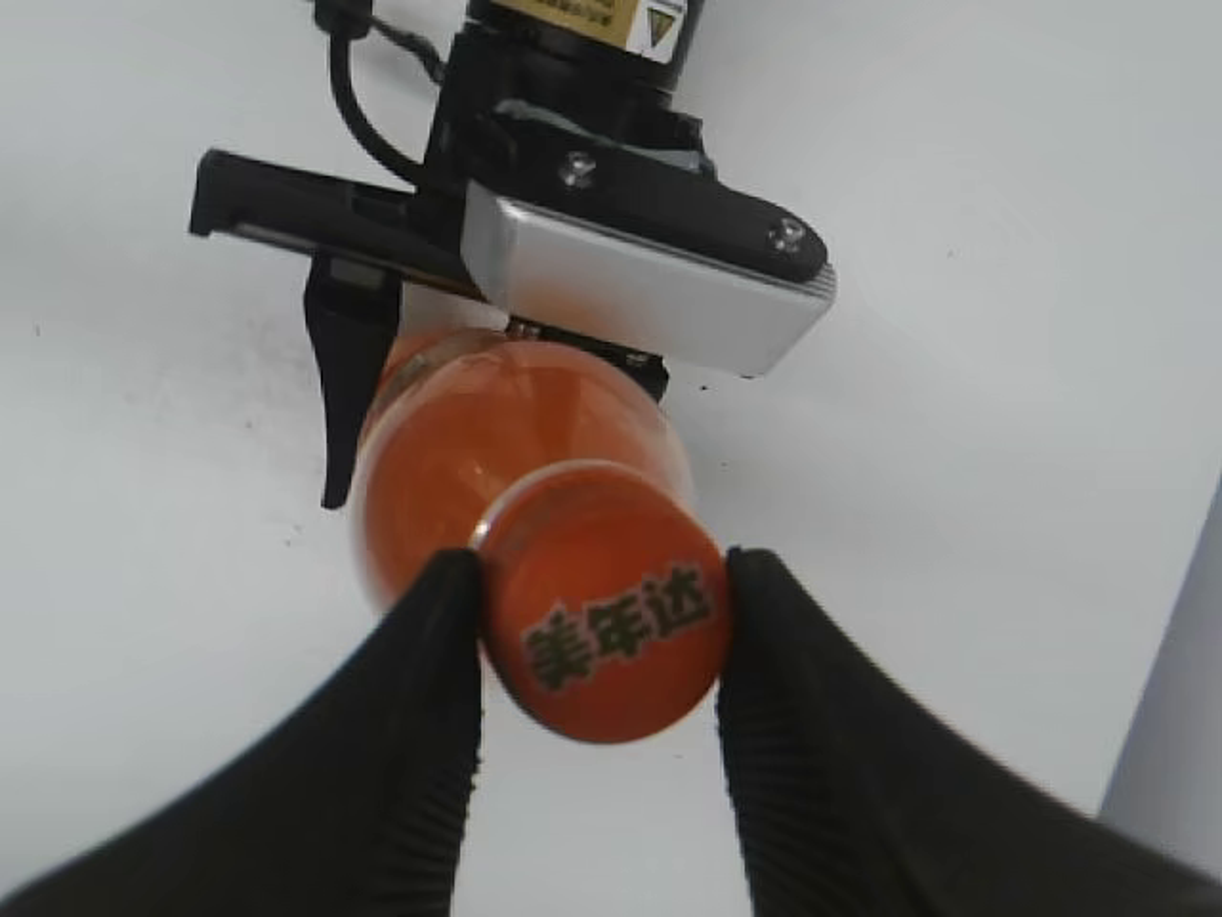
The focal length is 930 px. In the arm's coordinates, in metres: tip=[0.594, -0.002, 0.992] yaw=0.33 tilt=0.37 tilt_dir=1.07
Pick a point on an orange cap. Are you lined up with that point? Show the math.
Orange cap: at (604, 625)
Going straight down, the gripper lands at: (606, 621)
Error right in the picture ≈ -0.004 m
Error up in the picture ≈ 0.007 m
Picture right, in the arm's axes = (cos(yaw), sin(yaw)) = (cos(0.33), sin(0.33)) = (0.946, 0.324)
Picture up, in the arm's axes = (-sin(yaw), cos(yaw)) = (-0.324, 0.946)
Move = error right × picture right + error up × picture up = -0.004 × (0.946, 0.324) + 0.007 × (-0.324, 0.946) = (-0.006, 0.005) m
Target = tip + move = (0.594, -0.002) + (-0.006, 0.005) = (0.588, 0.003) m
Distance to move = √((-0.006)² + 0.005²) = 0.008 m
Lined up (within 0.02 m)? 0.008 < 0.02, so yes
